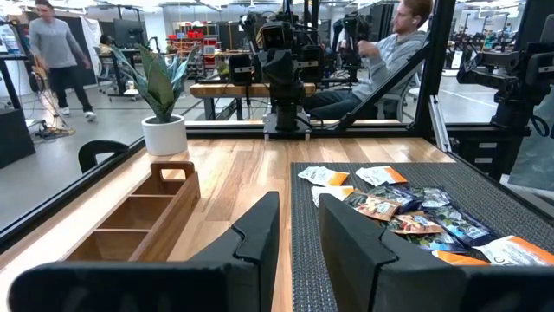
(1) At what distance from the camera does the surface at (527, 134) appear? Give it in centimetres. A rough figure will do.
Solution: ~71 cm.
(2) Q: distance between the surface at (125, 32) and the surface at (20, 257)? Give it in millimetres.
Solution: ~4608 mm.
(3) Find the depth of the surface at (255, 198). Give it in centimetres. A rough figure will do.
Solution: ~47 cm.
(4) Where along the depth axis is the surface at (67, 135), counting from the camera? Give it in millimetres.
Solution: ~3364 mm.
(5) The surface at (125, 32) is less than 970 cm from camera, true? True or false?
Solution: True.
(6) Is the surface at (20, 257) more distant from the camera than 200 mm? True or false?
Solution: True.
